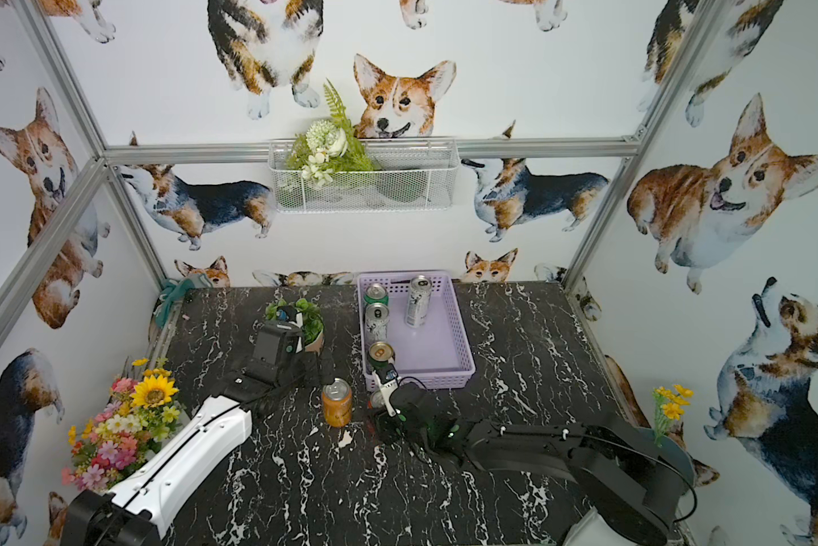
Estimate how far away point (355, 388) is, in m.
1.025
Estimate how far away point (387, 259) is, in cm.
122.9
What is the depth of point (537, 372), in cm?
105.3
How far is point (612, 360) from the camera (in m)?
1.109
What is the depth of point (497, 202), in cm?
108.3
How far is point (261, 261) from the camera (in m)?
1.210
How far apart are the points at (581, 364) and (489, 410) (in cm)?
28.9
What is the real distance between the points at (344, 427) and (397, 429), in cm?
20.4
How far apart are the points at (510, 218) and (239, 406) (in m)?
0.883
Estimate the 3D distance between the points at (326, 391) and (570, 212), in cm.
79.1
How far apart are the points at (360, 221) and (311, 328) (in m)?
0.333
